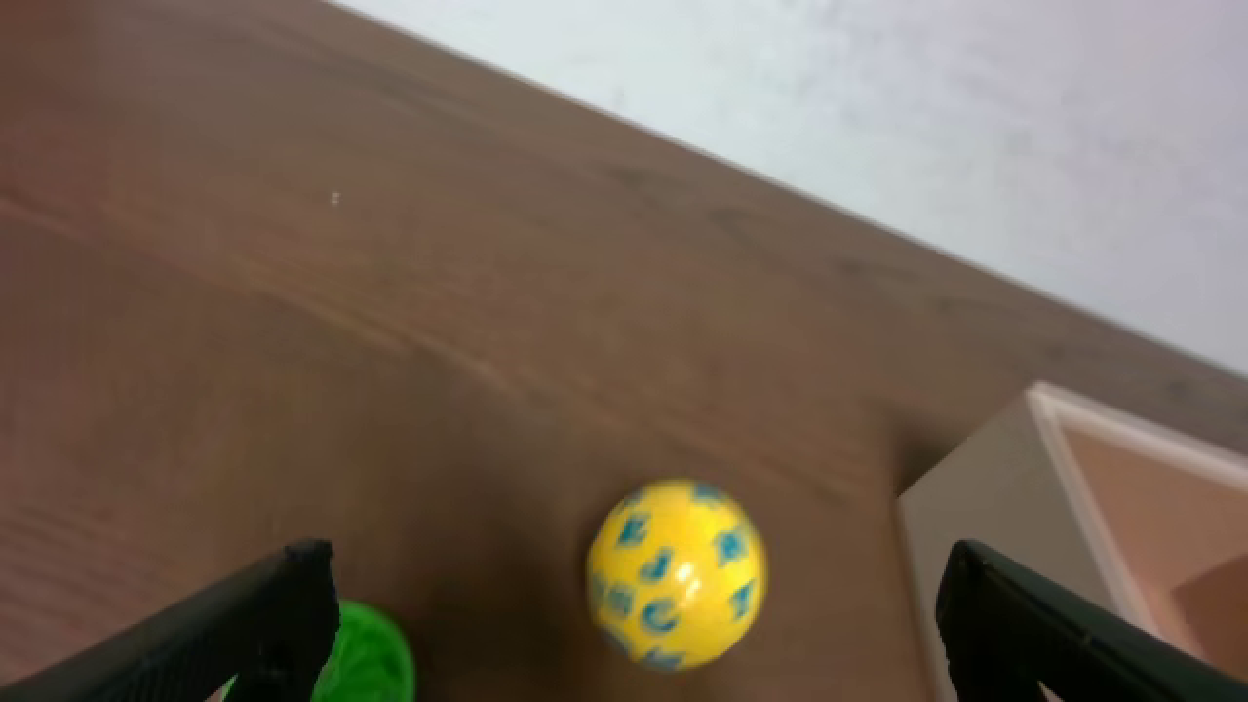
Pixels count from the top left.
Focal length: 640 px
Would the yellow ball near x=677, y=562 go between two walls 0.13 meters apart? Yes.
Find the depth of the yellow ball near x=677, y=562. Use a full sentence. In camera coordinates, the yellow ball near x=677, y=562 has a depth of 210 millimeters.
